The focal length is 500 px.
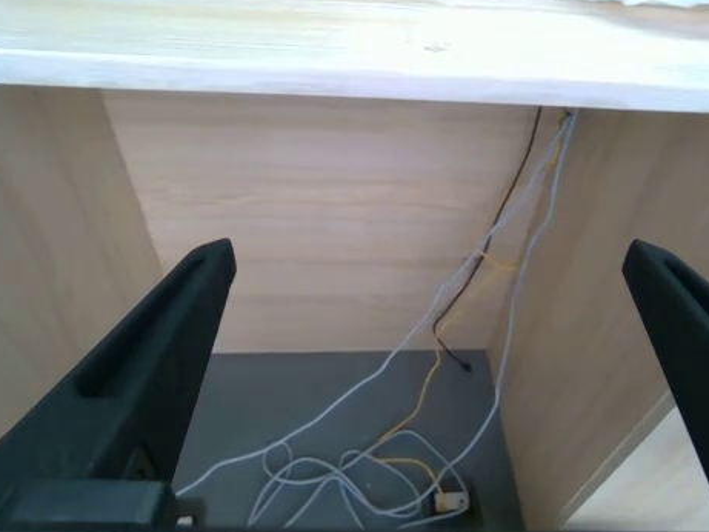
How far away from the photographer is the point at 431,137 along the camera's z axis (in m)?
0.887

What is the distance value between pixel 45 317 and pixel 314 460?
0.646 metres

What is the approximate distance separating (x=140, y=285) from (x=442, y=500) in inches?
29.15

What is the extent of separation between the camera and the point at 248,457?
1.143m

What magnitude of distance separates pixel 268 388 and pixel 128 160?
0.599 meters

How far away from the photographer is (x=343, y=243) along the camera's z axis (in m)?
1.062

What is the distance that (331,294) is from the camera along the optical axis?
3.843 feet

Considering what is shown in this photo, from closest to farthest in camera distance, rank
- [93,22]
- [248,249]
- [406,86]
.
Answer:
[406,86] < [93,22] < [248,249]

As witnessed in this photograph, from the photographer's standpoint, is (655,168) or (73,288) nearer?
(655,168)

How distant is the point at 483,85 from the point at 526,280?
0.836 metres

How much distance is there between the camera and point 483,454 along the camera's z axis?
1.140m

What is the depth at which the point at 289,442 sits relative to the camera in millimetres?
1166

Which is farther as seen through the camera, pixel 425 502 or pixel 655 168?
pixel 425 502

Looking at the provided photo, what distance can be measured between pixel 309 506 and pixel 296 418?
195mm

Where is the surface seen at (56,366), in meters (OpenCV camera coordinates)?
(-0.392, 0.134, 0.723)

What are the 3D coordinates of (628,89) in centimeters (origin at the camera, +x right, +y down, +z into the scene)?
(14.4, -9.3, 26.3)

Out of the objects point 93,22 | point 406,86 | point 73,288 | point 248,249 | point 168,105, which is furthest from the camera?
point 248,249

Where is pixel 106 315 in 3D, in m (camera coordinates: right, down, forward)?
(-0.388, 0.080, 0.857)

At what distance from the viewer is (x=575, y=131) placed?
2.677 feet

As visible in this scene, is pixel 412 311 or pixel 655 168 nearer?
pixel 655 168

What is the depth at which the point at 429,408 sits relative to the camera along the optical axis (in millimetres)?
1210

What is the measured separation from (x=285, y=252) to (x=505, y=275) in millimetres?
475

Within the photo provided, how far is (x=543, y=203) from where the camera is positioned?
93.1cm
